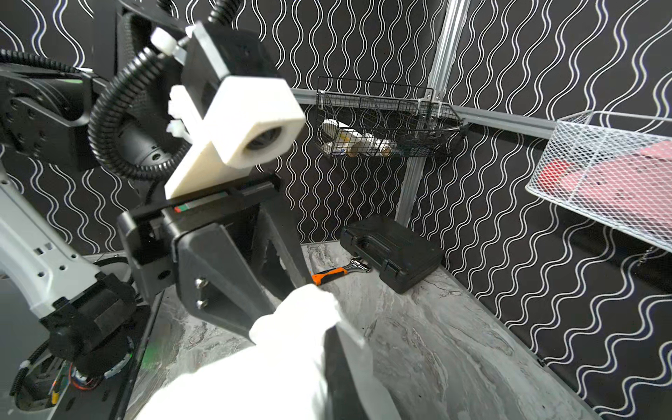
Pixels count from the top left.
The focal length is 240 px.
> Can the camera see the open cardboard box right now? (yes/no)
no
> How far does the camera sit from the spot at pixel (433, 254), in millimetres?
640
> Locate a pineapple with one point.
not visible
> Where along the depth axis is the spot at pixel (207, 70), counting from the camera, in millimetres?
87
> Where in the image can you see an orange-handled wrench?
(329, 274)
